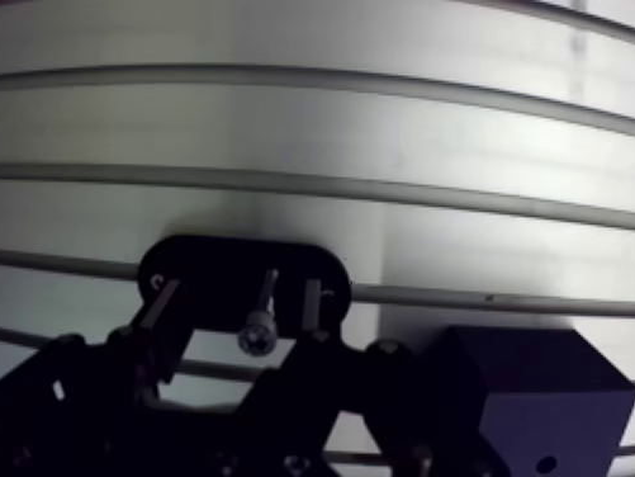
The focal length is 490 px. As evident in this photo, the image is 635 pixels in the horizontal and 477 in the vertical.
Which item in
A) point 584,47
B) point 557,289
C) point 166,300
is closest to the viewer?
point 166,300

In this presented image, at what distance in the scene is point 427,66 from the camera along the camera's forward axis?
21.0 centimetres

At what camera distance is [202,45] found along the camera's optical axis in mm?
212

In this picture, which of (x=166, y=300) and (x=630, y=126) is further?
(x=630, y=126)

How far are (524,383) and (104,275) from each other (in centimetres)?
20.9

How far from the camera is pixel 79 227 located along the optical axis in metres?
0.23

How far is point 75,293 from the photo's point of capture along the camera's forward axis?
0.24m

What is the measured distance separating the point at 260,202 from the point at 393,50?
94 millimetres

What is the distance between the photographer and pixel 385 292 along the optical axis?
0.24m

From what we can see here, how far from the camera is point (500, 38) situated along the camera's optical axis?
0.675ft

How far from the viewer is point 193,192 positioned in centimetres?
22.7

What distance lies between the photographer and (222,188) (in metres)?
0.23

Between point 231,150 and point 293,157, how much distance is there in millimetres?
29

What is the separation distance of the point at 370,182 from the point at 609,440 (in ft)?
0.54

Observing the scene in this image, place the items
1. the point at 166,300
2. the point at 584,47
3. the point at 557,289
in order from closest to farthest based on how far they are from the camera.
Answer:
1. the point at 166,300
2. the point at 584,47
3. the point at 557,289

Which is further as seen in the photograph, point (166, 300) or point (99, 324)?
point (99, 324)

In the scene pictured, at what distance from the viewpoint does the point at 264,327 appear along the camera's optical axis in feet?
0.60

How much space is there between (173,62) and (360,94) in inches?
3.56

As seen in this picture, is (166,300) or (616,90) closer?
(166,300)

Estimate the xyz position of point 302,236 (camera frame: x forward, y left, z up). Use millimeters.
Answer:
(229, 7, 1)

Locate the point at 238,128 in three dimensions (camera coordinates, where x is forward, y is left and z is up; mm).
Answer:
(220, 37, 51)

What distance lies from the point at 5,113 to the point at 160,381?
0.19m

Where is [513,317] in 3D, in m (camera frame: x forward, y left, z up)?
(0.234, -0.101, -0.041)
